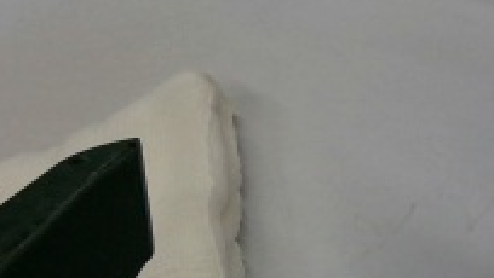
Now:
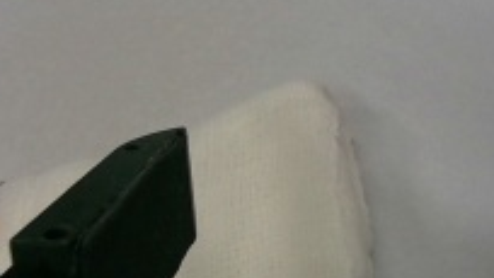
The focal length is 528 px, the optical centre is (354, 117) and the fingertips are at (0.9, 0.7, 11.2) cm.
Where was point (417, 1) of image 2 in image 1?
[296, 13]
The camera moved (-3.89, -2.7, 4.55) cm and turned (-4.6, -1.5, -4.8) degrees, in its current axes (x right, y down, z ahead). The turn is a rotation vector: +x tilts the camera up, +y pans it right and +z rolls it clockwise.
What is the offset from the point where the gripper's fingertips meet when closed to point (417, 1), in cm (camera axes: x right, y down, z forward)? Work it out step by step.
Same point in image 1: (296, 13)
Lens distortion: small
Corrected for the turn = (296, 13) rotated by (4.6, 1.5, 4.8) degrees = (320, -36)
Shift in x = 320 - 417 = -97 px
Pixels from centre = 320 - 354 = -34 px
Depth = (focal length · move right - pixels from centre · move ahead) / shift = (528 · (-3.89) - (-34) · 4.55) / (-97) = (-2053.92 - (-154.7)) / (-97) = -1899.22 / (-97) = 19.6 cm
Right of the camera = (x - centre x) · depth / focal length = (417 - 354) · 19.6 / 528 = 2.3 cm
Down from the camera = (y - centre y) · depth / focal length = (1 - 117) · 19.6 / 528 = -4.3 cm
From the fingertips = (right, down, depth) - fingertips = (2.3, -4.3, 19.6) - (0.9, 0.7, 11.2) = (1.4, -5.0, 8.4) cm
Between the fingers? no
